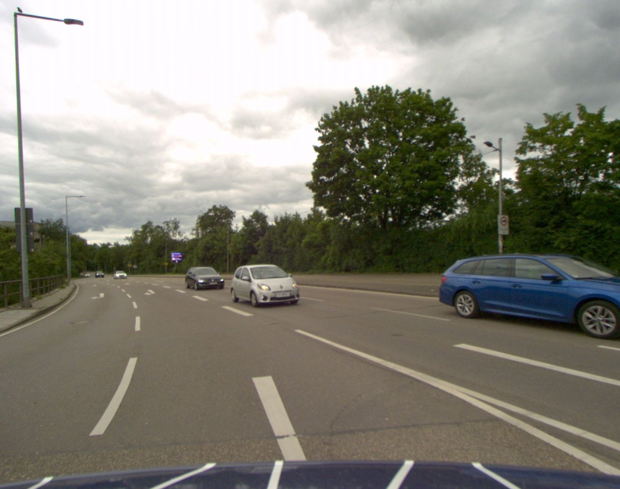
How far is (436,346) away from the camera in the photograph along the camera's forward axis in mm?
7066

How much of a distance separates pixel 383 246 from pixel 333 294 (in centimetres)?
1674

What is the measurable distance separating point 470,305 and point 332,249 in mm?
30752

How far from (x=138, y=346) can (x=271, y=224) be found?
45798 mm

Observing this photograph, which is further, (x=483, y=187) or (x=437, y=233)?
(x=437, y=233)

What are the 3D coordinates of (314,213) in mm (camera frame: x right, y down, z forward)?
(280, -3818, 49151)

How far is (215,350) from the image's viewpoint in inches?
277

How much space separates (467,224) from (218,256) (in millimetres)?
50579

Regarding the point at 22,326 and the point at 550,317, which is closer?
the point at 550,317

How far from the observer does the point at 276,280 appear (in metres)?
13.8

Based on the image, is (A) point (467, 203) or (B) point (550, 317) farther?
(A) point (467, 203)

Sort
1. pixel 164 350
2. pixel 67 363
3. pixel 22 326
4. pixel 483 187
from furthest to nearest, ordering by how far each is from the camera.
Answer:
pixel 483 187
pixel 22 326
pixel 164 350
pixel 67 363

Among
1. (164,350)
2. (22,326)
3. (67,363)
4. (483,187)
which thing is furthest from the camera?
(483,187)

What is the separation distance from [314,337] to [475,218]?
2111 centimetres

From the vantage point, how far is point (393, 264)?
33834 mm

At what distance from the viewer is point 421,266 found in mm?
31024

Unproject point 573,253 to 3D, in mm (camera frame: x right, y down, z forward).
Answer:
(14131, 565, 22097)

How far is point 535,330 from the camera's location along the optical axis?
8.32 metres

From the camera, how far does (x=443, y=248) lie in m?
29.0

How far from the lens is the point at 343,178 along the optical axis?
30780 millimetres

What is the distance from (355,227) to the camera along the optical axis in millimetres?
37883

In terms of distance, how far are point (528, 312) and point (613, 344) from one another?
131 cm

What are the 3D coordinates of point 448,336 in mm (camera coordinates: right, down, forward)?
(2674, 1824, 7666)
